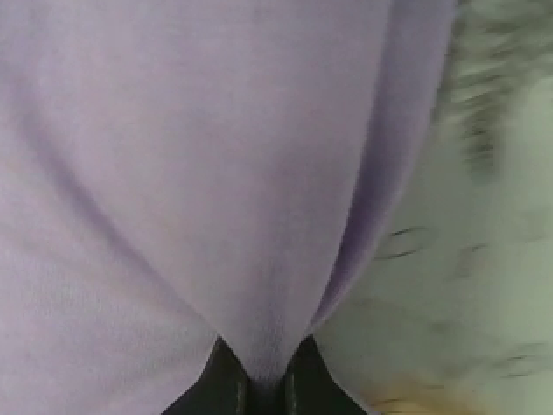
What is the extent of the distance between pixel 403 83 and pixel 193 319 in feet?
0.222

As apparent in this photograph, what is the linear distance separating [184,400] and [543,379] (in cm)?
7.8

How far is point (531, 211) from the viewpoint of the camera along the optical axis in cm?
12.6

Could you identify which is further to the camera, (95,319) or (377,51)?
(95,319)

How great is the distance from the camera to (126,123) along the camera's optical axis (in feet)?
0.458

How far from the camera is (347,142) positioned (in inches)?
4.99

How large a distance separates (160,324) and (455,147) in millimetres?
75

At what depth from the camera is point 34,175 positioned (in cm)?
15.2

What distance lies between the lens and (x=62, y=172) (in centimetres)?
14.9

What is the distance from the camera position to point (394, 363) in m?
0.149

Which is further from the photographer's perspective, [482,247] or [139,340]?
[139,340]

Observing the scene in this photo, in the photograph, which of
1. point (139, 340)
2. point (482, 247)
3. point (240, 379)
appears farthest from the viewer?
point (139, 340)

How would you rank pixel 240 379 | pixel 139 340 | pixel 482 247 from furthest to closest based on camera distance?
pixel 139 340, pixel 482 247, pixel 240 379

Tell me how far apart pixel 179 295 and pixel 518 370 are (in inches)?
2.85

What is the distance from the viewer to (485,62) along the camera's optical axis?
0.394 feet

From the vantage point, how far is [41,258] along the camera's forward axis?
161mm

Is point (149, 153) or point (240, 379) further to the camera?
point (149, 153)

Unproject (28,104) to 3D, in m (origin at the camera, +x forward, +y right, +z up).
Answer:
(0.147, -0.052, 0.022)

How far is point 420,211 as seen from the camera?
5.29 inches

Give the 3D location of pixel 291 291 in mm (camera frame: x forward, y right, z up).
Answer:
(136, 3, -17)

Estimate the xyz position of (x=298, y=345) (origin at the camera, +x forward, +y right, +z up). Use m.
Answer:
(0.128, 0.004, -0.026)
